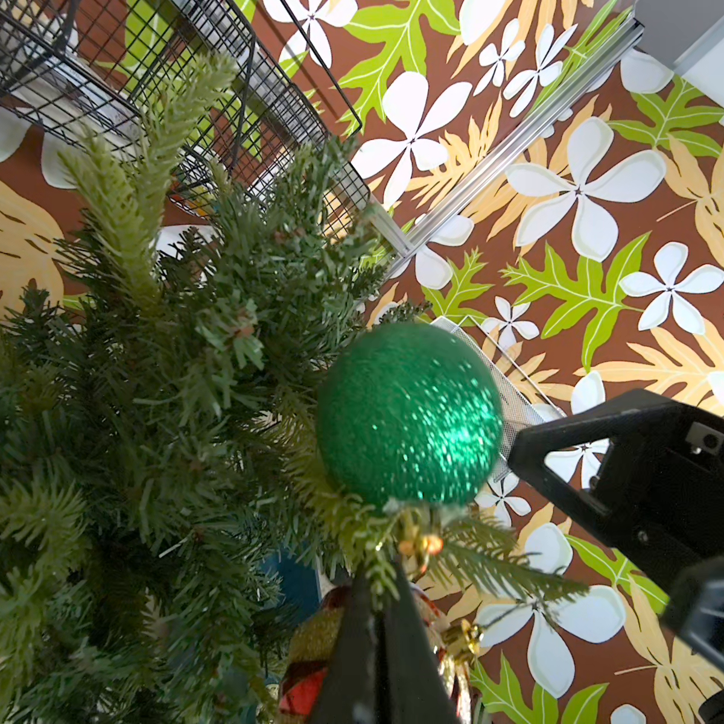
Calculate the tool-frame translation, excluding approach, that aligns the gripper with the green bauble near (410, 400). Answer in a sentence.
To center the green bauble near (410, 400) on the tool axis, the gripper moves 0.8 cm to the right and 3.3 cm up.
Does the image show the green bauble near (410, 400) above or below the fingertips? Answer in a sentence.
The green bauble near (410, 400) appears above the fingertips in the image.
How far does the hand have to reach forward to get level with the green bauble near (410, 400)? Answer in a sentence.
The gripper's remaining advance to be level with the green bauble near (410, 400) is 2.4 cm.
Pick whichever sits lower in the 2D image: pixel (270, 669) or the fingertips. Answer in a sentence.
In the 2D image, pixel (270, 669) appears lower than the fingertips.
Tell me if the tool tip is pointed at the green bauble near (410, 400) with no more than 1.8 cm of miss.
no
